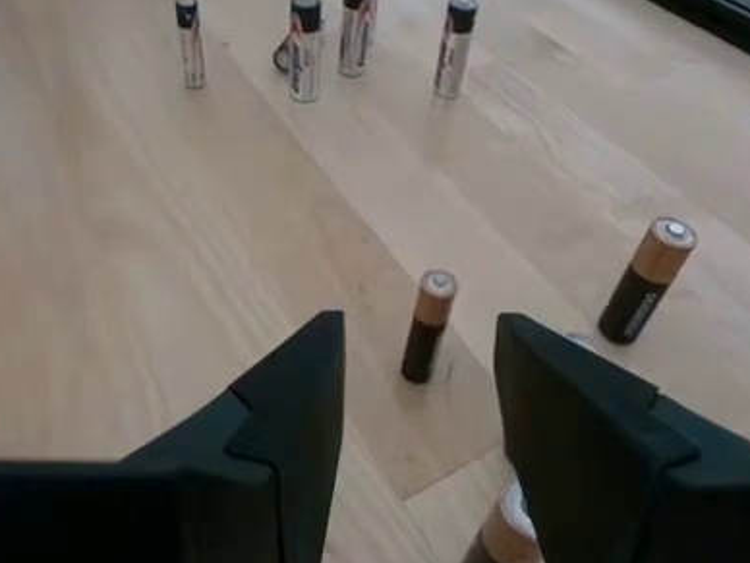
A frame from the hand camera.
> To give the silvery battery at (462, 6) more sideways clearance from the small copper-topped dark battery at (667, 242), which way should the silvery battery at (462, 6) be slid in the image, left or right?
Left.
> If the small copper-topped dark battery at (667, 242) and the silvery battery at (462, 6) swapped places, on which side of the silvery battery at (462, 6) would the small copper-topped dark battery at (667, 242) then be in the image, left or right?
Left.
